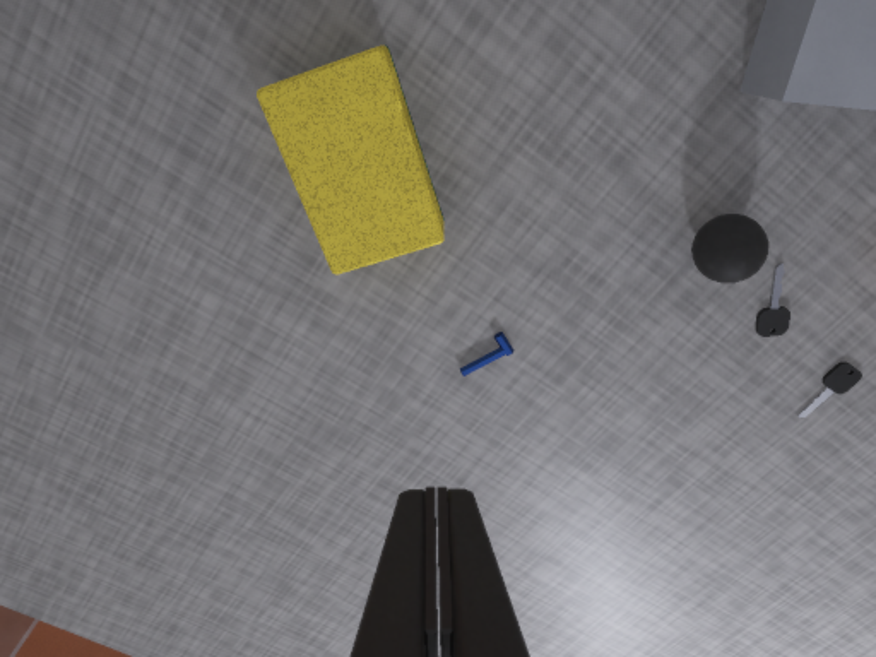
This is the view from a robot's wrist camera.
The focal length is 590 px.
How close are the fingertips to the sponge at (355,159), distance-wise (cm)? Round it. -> Roughly 25 centimeters.
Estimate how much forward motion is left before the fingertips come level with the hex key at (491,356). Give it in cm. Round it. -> Approximately 28 centimeters.
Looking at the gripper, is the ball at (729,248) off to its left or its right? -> Right, no doubt.
